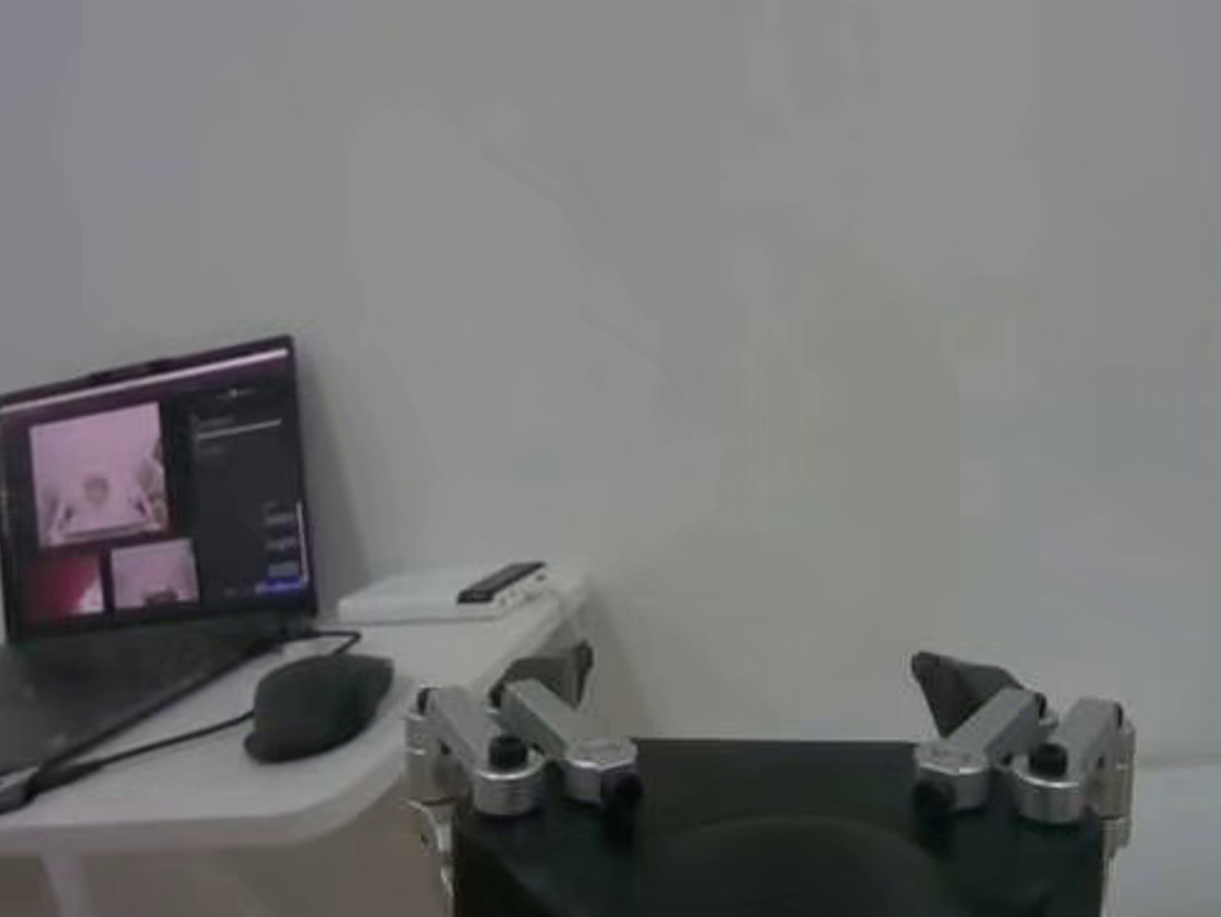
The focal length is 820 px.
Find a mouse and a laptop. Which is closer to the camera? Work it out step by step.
Mouse: at (325, 706), depth ~ 44.8 cm
Laptop: at (150, 487), depth ~ 75.2 cm
Comparison: 44.8 < 75.2
Closer: mouse
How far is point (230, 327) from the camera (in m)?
0.755
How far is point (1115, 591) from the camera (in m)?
0.623
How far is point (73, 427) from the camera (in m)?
0.774
